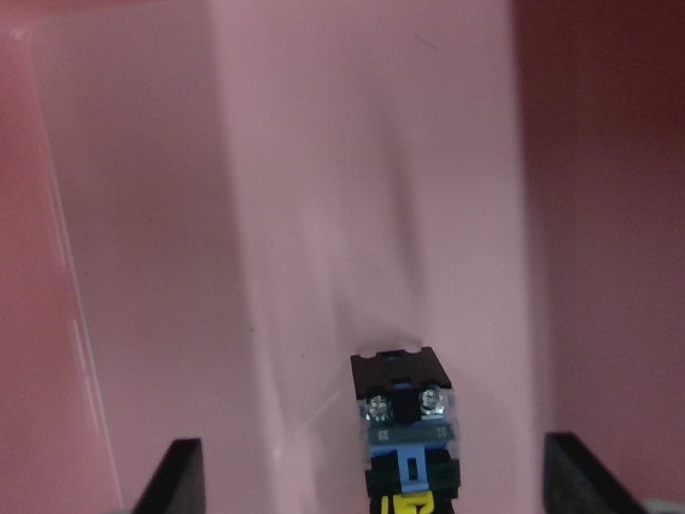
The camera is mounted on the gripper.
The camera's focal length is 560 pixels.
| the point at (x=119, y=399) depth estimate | 201 millimetres |
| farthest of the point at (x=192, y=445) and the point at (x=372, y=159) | the point at (x=372, y=159) |
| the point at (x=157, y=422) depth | 203 millimetres |
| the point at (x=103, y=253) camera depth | 190 millimetres |
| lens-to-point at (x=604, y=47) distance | 185 millimetres |
